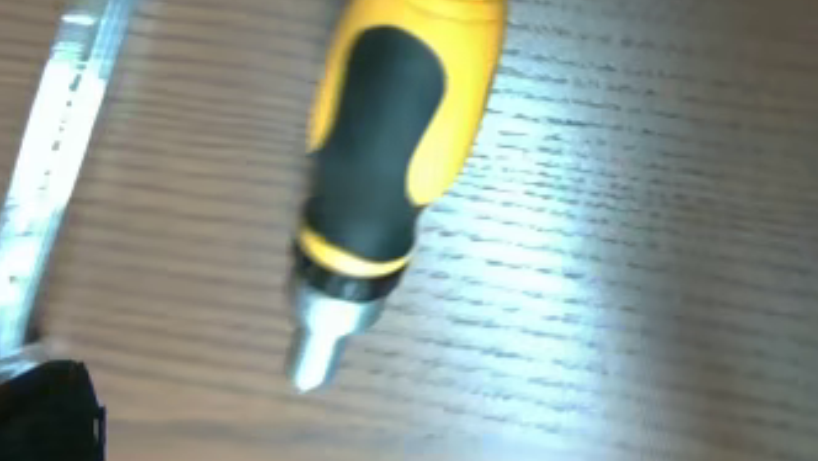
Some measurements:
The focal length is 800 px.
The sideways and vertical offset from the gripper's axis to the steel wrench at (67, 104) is 9 cm left and 0 cm up.
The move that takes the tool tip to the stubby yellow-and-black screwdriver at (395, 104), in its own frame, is 2 cm left, 2 cm up and 6 cm forward.
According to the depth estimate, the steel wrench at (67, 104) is 17 cm from the camera.
